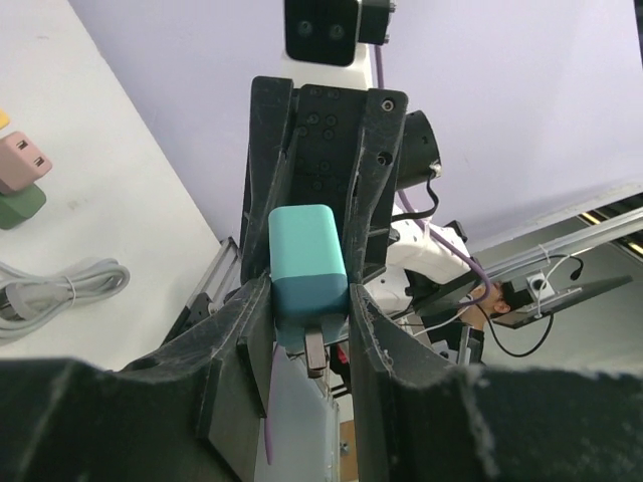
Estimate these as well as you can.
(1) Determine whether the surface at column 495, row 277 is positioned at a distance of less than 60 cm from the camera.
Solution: no
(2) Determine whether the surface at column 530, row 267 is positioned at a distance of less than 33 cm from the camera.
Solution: no
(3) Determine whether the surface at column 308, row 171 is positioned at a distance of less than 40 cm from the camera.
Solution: yes
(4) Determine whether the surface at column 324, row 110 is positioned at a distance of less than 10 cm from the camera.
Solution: no
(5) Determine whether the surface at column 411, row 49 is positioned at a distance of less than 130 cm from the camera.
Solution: yes
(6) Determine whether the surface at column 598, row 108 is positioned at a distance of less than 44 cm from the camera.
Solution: no
